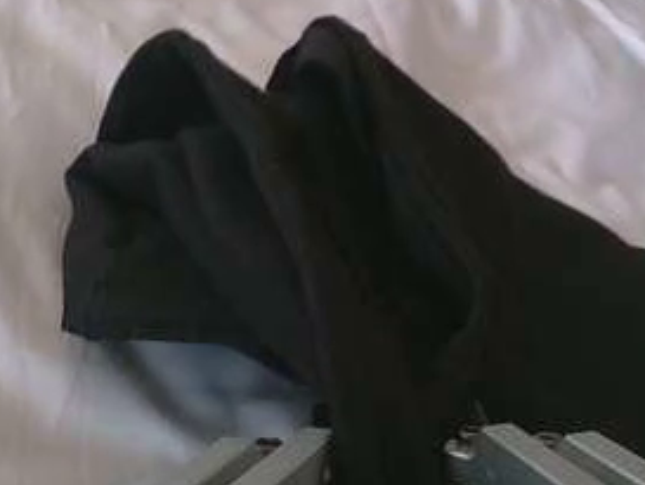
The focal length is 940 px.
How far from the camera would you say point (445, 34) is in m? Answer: 0.580 m
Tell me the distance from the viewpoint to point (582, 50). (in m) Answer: 0.668 m
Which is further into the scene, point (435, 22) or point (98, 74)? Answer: point (435, 22)
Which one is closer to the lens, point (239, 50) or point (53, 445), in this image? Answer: point (53, 445)
